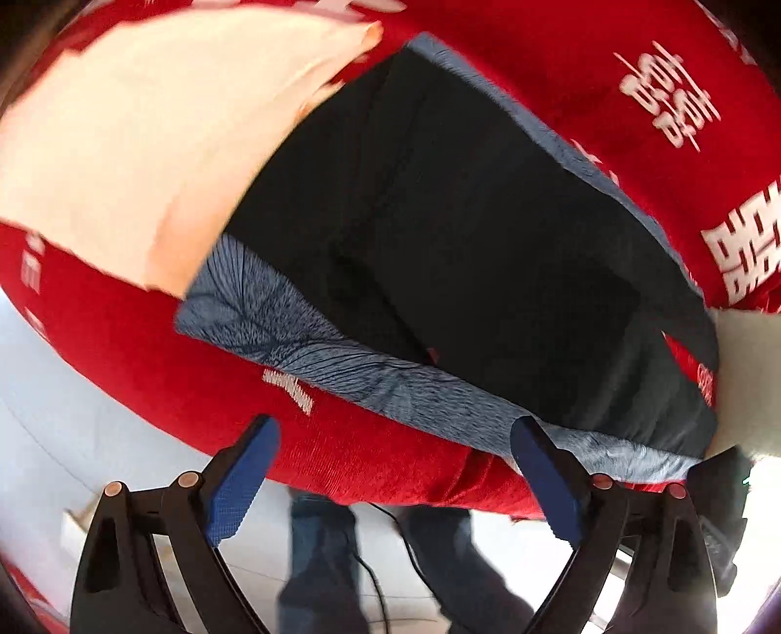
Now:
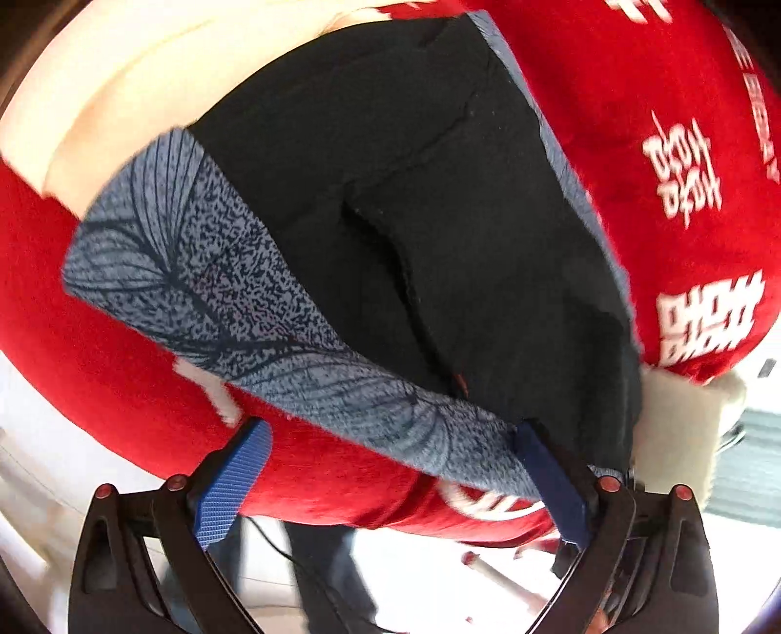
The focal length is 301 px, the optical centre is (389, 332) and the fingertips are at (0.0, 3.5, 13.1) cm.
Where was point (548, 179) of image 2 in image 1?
[536, 160]
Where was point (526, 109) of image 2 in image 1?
[493, 106]
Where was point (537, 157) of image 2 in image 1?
[517, 145]
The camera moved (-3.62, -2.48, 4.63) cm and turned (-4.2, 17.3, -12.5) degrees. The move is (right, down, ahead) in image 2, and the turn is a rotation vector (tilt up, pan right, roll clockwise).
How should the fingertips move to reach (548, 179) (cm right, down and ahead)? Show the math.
In image 1: (536, 160)
Lens distortion: too large to triangulate
Depth ≈ 21.3 cm
Right of the camera ≈ 14.0 cm
Down from the camera ≈ -13.4 cm
From the fingertips = (right, down, depth) - fingertips = (14.0, -13.4, 21.3) - (0.0, 3.5, 13.1) = (14.0, -16.9, 8.2) cm
Would closing now pinch that exact spot? no
